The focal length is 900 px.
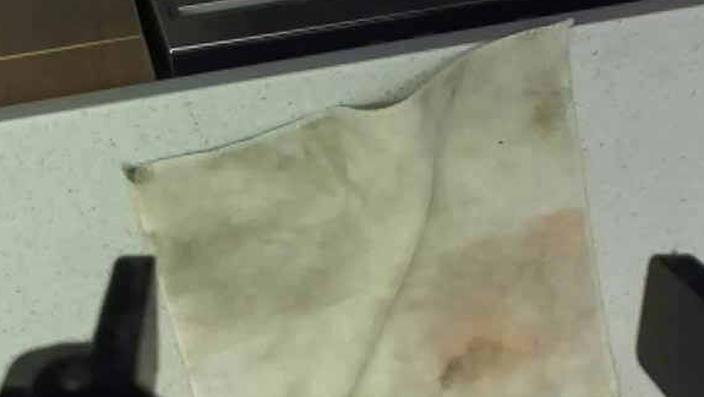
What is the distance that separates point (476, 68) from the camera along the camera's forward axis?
539mm

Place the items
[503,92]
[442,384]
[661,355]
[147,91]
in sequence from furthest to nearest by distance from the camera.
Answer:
[442,384] → [503,92] → [147,91] → [661,355]

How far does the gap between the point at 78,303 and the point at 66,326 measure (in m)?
0.019

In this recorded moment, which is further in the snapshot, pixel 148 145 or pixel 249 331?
pixel 249 331

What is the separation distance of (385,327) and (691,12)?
267 mm

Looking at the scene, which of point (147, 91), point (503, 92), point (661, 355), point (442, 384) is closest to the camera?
point (661, 355)

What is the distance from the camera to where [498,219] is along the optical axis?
588mm

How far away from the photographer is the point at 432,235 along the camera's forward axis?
58.1 cm

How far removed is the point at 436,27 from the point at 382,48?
6.0cm

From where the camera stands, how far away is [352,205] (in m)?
0.560

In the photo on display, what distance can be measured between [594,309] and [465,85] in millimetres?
196

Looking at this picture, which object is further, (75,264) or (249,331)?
(249,331)

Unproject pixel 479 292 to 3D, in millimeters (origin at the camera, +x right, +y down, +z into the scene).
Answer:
(81, 61, 608)

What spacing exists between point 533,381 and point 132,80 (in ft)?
1.130

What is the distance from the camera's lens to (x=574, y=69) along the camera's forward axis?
0.561 meters

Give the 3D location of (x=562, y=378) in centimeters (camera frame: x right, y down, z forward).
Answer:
(14.3, 12.4, 65.8)

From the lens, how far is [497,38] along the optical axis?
53.9cm

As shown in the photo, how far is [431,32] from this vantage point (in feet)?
1.922

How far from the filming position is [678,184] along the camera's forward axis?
61.2 centimetres

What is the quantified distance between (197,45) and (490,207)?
0.210 metres

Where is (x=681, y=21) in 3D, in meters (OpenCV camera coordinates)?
(0.193, -0.106, 0.564)

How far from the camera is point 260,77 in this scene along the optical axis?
0.515 metres

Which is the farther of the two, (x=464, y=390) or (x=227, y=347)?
(x=464, y=390)
